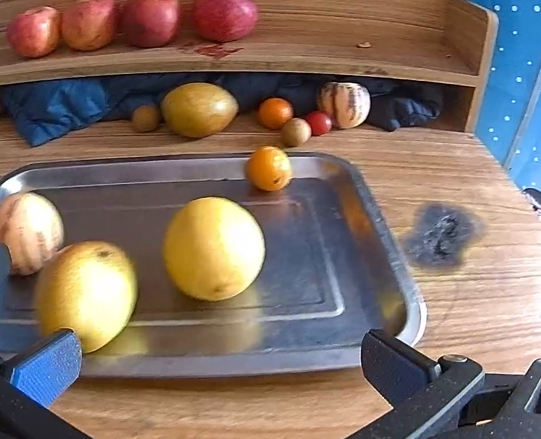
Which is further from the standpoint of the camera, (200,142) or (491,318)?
(200,142)

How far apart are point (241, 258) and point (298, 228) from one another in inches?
3.33

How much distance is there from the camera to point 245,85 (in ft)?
1.380

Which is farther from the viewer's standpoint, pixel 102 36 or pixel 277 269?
pixel 102 36

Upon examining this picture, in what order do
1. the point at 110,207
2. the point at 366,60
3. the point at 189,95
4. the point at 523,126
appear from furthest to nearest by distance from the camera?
the point at 523,126 → the point at 366,60 → the point at 189,95 → the point at 110,207

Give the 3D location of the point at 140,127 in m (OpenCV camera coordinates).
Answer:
(-0.125, -0.090, 0.404)

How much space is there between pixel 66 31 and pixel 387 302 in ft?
1.316

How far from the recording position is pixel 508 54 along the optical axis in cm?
46.1

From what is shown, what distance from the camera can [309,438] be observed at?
0.188 meters

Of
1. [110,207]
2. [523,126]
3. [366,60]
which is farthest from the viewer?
[523,126]

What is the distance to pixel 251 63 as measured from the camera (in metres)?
0.396

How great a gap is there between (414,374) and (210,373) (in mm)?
124

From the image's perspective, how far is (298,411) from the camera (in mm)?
199

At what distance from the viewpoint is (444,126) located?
45.3cm

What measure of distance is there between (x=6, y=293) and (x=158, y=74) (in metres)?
0.259

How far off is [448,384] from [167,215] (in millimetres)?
259

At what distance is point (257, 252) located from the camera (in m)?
0.239

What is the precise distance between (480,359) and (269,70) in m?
0.309

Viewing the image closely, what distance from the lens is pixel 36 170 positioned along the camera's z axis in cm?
32.7

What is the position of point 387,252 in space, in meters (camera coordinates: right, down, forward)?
(0.074, 0.020, 0.271)

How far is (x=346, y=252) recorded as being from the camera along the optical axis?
28.9cm

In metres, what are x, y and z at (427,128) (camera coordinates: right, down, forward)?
(0.172, -0.098, 0.447)

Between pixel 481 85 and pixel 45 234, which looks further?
pixel 481 85
